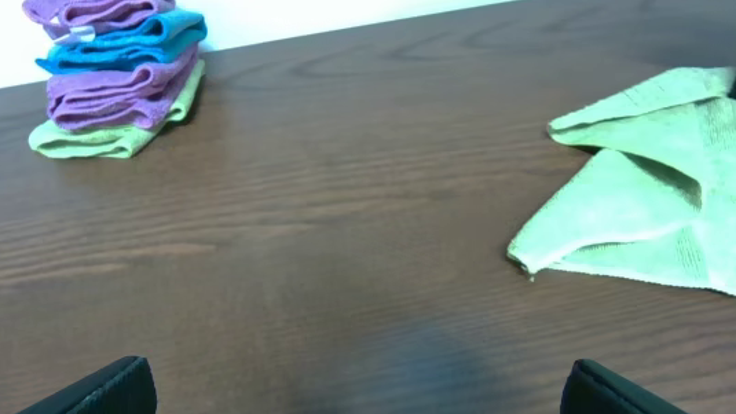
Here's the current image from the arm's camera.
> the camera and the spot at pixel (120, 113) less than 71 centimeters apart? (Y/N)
Y
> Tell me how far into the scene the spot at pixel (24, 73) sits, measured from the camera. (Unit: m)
roughly 0.541 meters
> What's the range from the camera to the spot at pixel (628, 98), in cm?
roughly 38.6 centimeters
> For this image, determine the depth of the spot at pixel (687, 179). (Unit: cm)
roughly 32.2 centimeters
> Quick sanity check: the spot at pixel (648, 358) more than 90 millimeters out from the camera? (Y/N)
Y
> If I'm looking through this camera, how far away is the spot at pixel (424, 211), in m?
roughly 0.329 meters
